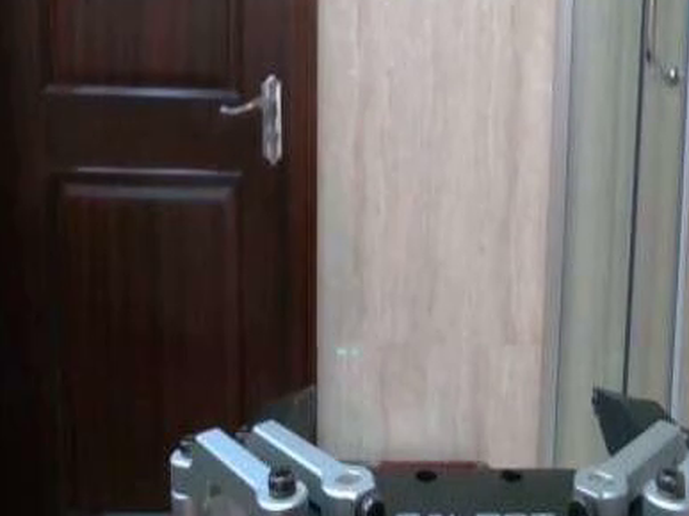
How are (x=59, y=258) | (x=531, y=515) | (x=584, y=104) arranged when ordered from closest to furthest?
1. (x=531, y=515)
2. (x=584, y=104)
3. (x=59, y=258)

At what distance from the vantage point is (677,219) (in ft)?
2.491

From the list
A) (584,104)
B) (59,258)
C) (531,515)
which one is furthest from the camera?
(59,258)

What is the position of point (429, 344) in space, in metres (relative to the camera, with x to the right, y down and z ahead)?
(0.194, 0.143, 1.279)

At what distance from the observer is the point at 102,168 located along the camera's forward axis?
1393 millimetres

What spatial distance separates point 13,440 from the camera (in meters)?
1.483

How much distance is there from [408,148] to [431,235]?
0.152m

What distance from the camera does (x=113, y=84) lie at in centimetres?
136.9

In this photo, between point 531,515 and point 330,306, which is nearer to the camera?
point 531,515

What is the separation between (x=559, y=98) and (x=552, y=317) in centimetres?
35.9

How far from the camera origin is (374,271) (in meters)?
1.272

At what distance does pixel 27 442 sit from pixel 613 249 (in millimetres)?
1385

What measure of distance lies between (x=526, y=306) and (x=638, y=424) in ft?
3.732

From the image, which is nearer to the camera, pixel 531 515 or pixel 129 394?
pixel 531 515

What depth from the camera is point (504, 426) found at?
128.3cm

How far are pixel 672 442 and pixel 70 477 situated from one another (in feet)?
5.147

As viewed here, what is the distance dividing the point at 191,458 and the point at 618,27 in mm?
1254

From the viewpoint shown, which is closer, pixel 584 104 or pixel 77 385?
pixel 584 104

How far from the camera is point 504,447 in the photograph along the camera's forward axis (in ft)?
4.211

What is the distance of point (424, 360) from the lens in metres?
1.284

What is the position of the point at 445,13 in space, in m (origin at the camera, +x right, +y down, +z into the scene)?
(0.218, -0.393, 1.196)

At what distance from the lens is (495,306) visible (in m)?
1.258

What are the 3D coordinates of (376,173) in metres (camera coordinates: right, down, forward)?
(0.074, -0.139, 1.248)
